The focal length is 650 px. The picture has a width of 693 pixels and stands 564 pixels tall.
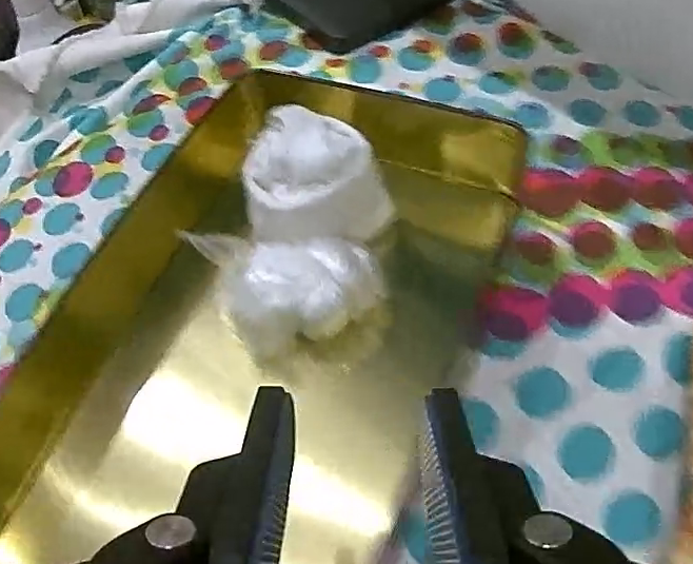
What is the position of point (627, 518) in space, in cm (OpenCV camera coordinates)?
(11.0, 9.4, 22.7)

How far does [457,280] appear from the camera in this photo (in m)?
0.293

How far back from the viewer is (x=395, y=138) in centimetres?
31.8

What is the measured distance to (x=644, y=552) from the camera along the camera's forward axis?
0.218 meters

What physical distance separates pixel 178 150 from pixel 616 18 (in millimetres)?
279

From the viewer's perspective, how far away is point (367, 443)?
10.02 inches

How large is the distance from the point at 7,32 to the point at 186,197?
1.193 ft

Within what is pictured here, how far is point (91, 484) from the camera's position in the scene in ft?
0.825

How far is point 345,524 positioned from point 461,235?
14.6 cm

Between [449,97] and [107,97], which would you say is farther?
[107,97]

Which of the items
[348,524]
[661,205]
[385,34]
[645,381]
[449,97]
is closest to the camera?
[348,524]

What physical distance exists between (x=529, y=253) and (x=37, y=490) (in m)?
0.252

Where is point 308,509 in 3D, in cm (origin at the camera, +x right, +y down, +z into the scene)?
(-1.5, 8.8, 24.1)

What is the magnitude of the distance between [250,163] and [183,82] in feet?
0.517

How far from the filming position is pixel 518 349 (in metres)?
0.276

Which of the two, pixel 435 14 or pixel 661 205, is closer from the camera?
pixel 661 205

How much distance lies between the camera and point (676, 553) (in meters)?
0.204

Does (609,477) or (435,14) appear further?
(435,14)

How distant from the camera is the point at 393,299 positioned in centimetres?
29.1

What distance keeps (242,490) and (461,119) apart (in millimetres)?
234

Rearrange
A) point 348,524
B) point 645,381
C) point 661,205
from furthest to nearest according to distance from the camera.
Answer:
point 661,205 → point 645,381 → point 348,524

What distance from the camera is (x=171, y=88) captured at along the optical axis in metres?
0.402

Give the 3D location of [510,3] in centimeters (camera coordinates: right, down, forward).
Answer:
(11.4, -19.2, 41.0)
